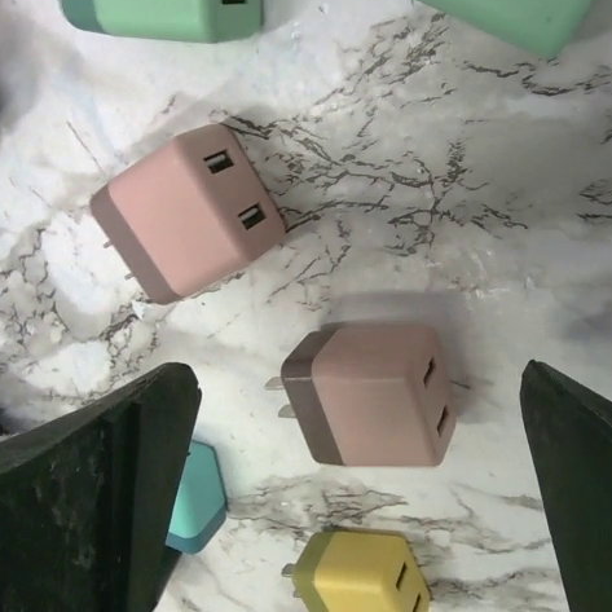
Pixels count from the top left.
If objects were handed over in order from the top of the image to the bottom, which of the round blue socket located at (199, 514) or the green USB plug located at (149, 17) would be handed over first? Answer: the green USB plug
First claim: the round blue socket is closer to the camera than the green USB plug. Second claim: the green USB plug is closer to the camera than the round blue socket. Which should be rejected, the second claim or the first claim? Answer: the first claim
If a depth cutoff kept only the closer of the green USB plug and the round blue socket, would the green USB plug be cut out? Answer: no
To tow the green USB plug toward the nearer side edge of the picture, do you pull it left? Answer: yes
